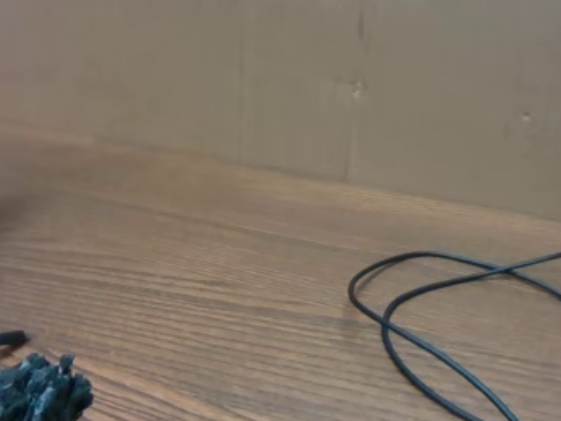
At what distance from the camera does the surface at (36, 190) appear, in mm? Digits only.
617
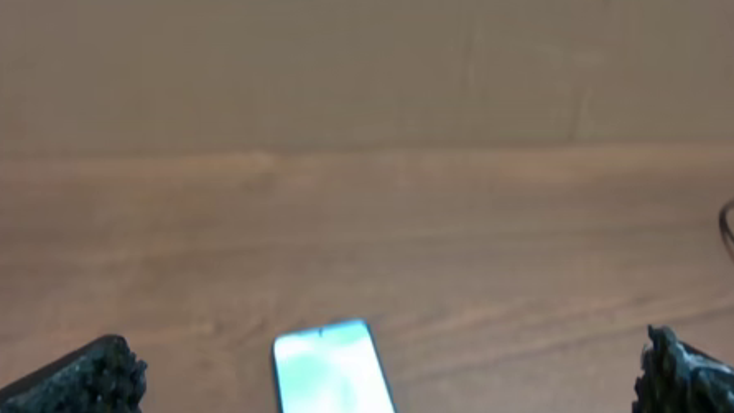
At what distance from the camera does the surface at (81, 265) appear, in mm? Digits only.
489
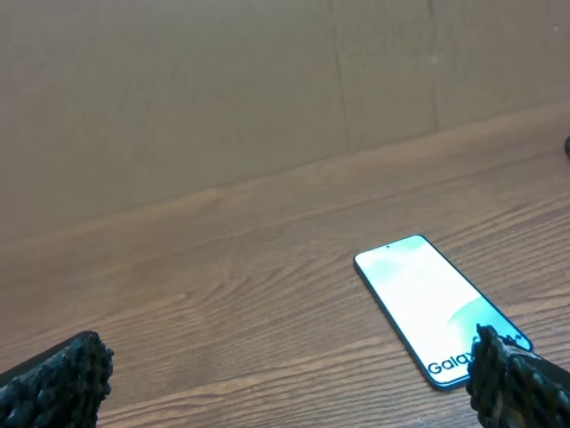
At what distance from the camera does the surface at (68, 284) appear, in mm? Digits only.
473
